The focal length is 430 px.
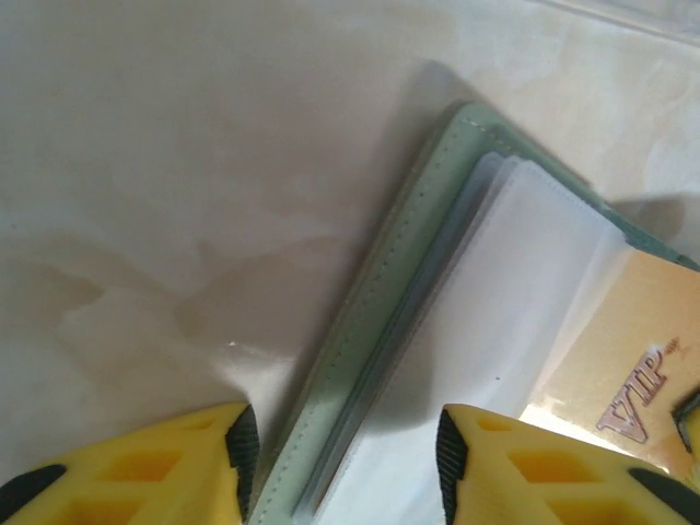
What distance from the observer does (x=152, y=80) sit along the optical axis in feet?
0.205

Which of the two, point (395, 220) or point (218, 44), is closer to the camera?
point (218, 44)

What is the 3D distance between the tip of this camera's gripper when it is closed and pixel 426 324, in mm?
28

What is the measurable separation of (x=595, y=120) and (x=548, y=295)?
0.144 ft

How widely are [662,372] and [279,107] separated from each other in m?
0.124

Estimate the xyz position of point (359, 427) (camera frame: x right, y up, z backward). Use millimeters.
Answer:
(4, -39, -105)

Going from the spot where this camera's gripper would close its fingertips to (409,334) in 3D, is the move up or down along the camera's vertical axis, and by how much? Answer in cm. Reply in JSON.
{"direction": "up", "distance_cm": 1.9}

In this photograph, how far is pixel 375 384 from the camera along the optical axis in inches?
4.00

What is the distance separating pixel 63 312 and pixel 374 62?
0.067 metres

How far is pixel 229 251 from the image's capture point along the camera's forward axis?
7.7 cm

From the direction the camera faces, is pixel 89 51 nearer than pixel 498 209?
Yes

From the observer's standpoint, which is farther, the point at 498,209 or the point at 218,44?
the point at 498,209

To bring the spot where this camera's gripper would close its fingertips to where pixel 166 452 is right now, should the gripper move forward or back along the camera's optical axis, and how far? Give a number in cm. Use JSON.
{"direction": "back", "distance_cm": 2.3}

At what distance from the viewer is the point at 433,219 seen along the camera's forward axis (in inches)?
3.66

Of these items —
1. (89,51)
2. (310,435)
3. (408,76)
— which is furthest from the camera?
(310,435)

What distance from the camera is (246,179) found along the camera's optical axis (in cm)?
7.4

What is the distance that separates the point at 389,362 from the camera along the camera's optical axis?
0.328 ft

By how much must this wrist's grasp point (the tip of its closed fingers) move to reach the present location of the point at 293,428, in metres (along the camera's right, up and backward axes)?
(-0.012, -0.003, -0.005)

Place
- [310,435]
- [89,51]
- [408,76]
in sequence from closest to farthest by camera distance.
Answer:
[89,51]
[408,76]
[310,435]

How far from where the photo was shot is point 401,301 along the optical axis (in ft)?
0.319

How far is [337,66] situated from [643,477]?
0.079m

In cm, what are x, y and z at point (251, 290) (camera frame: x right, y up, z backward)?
(-1.7, -0.5, -8.2)

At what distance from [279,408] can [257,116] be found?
0.061m

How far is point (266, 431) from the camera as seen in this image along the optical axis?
96 millimetres

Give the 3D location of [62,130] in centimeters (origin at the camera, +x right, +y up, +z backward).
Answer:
(-4.0, 1.9, -6.0)

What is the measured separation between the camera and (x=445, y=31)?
78 mm
